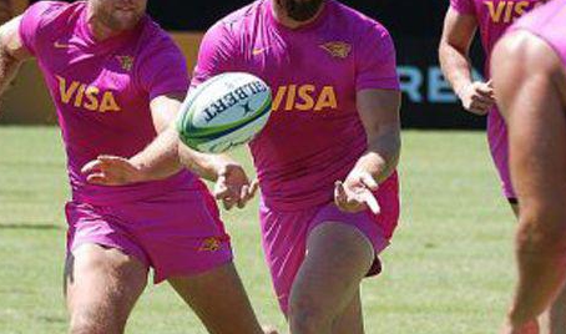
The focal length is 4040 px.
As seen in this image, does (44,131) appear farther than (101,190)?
Yes

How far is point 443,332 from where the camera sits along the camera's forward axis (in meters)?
24.1

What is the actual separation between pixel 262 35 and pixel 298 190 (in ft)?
2.00

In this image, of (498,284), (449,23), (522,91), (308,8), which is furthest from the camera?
(498,284)

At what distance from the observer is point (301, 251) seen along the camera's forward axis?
14.7m

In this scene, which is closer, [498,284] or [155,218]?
[155,218]

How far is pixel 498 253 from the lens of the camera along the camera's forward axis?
32667 millimetres

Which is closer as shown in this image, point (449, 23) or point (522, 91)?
point (522, 91)

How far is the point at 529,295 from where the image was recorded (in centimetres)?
966

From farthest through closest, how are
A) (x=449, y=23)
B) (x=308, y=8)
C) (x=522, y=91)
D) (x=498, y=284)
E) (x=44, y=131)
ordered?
(x=44, y=131) > (x=498, y=284) > (x=449, y=23) > (x=308, y=8) > (x=522, y=91)

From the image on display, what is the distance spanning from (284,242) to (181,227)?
20.2 inches

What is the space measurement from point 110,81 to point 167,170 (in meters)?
0.86

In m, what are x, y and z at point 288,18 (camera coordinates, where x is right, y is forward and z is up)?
(0.02, 14.45, 0.53)

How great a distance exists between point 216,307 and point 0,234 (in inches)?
767

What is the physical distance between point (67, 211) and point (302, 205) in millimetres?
1222

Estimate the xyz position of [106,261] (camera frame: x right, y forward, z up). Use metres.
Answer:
(-0.65, 14.83, -0.35)

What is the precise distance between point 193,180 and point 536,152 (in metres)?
6.24

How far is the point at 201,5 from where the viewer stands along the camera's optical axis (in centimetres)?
6975

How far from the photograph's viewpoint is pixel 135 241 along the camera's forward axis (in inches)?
597

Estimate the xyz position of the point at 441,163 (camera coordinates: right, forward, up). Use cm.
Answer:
(202, 5143, 4)

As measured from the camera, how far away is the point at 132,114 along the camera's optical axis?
15.0m

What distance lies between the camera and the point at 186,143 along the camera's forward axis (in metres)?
13.7

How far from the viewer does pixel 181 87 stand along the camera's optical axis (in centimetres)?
1467
